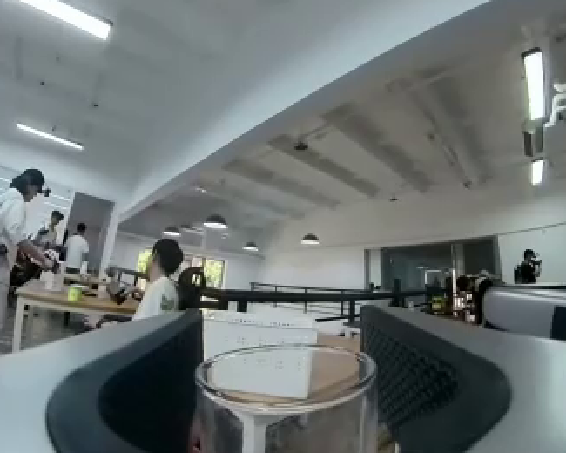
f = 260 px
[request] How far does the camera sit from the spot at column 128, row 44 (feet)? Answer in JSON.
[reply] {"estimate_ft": 8.7}
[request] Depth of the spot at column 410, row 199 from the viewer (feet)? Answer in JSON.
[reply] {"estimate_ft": 22.6}
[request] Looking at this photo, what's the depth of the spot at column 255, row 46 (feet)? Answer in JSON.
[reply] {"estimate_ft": 7.3}
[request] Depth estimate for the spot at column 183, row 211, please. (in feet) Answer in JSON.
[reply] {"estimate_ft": 24.5}
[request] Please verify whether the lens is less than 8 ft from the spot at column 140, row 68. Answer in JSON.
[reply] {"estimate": false}
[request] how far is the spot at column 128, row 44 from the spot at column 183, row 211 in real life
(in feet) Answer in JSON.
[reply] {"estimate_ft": 17.2}
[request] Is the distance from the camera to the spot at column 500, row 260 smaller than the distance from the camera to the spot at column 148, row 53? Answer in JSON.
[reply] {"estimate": false}
